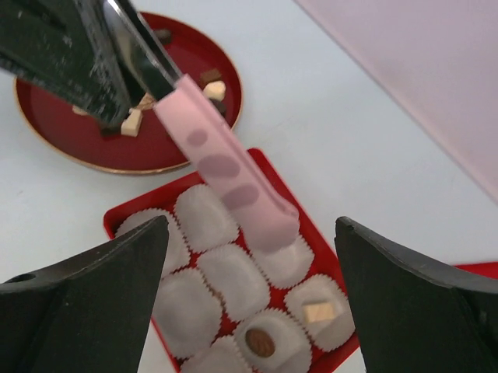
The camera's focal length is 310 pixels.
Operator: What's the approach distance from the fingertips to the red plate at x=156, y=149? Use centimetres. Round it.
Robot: 22 cm
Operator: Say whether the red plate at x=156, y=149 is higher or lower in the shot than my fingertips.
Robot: higher
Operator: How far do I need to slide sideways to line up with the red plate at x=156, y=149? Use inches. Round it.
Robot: left by 5 in
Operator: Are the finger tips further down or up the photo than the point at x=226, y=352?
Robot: up
